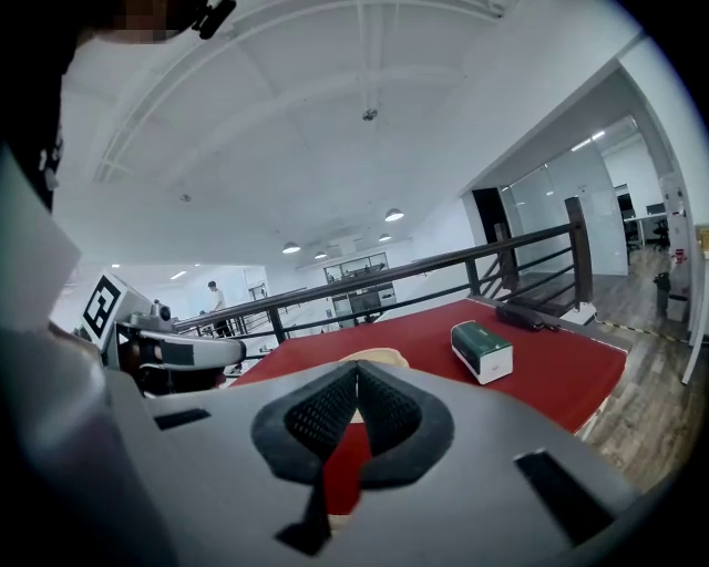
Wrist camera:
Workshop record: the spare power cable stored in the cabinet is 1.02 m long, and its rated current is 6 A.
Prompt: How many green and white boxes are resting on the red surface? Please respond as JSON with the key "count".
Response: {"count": 1}

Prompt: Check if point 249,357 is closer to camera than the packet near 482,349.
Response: No.

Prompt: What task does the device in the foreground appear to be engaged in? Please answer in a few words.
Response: Tabletop manipulation with a gripper

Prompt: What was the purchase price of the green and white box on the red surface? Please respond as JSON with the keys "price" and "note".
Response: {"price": null, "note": "The price cannot be determined from the photo."}

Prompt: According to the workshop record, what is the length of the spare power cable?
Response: The spare power cable is 1.02 m long.

